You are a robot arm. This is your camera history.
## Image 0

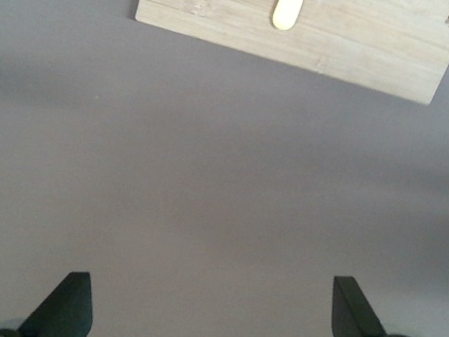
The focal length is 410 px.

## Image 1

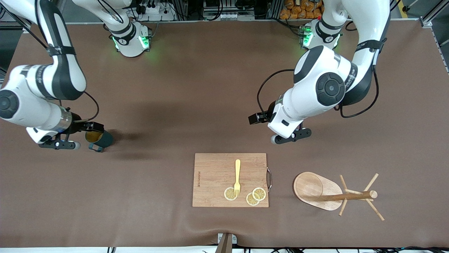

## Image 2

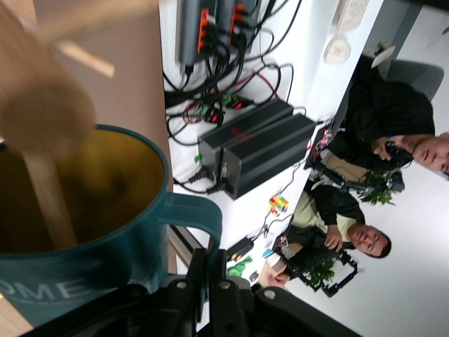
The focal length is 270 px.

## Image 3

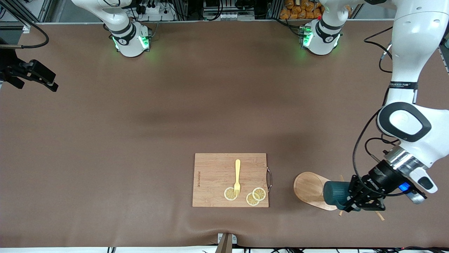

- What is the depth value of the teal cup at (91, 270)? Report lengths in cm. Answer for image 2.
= 9.8
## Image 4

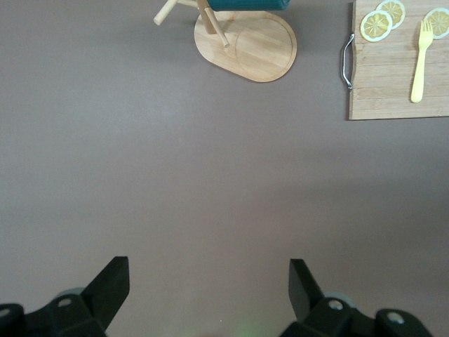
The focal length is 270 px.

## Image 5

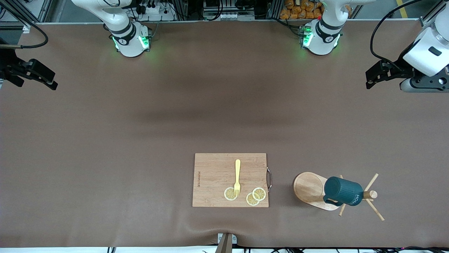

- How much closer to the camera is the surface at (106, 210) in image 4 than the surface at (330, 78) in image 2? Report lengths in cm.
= 16.5
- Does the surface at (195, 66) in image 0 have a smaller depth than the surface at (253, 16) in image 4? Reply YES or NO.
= YES
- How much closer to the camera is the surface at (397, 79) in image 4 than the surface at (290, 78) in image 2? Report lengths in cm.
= 11.1
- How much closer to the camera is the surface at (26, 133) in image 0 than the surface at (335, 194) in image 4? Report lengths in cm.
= 22.1
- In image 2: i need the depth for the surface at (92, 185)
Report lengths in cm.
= 15.7
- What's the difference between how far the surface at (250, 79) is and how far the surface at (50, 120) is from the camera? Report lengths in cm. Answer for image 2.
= 48.9
